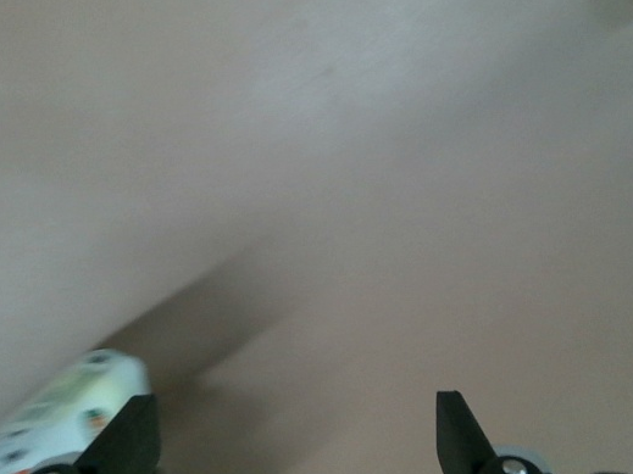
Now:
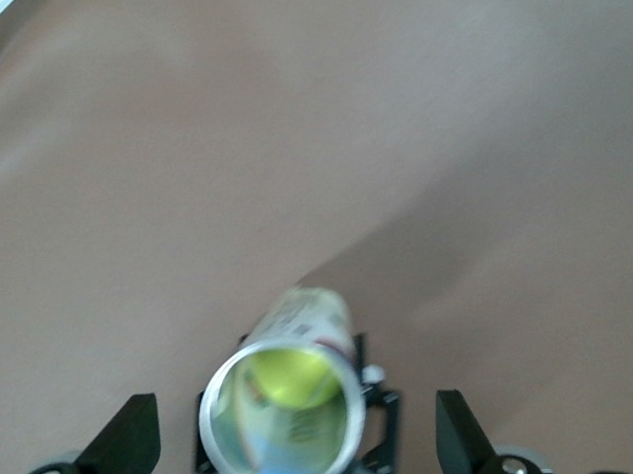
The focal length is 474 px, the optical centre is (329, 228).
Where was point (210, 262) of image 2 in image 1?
[4, 316]
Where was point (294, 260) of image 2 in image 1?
[95, 321]
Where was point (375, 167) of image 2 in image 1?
[186, 241]
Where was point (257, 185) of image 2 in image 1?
[62, 245]
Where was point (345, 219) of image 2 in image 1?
[151, 288]
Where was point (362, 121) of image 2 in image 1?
[178, 195]
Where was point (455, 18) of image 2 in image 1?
[282, 108]
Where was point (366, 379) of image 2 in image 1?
hidden
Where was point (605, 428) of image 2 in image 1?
out of view
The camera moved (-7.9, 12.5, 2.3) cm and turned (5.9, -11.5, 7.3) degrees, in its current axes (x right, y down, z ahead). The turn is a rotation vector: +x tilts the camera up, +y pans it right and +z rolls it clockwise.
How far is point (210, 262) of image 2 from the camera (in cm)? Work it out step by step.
Same point in image 1: (4, 316)
Lens distortion: small
Corrected for the turn = (4, 316) rotated by (-5.9, 11.5, -7.3) degrees = (137, 388)
Parallax in y = 388 - 262 = 126 px
Pixels from centre = 388 - 228 = 160 px
Depth = (focal length * move down - pixels from centre * move ahead) / parallax = (474 * 12.5 - 160 * 2.3) / 126 = (5925 - 368) / 126 = 5557 / 126 = 44.1 cm
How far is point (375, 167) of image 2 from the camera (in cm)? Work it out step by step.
Same point in image 1: (186, 241)
Lens distortion: small
Corrected for the turn = (186, 241) rotated by (-5.9, 11.5, -7.3) degrees = (290, 300)
Parallax in y = 300 - 167 = 133 px
Pixels from centre = 300 - 228 = 72 px
Depth = (focal length * move down - pixels from centre * move ahead) / parallax = (474 * 12.5 - 72 * 2.3) / 133 = (5925 - 165.6) / 133 = 5759.4 / 133 = 43.3 cm
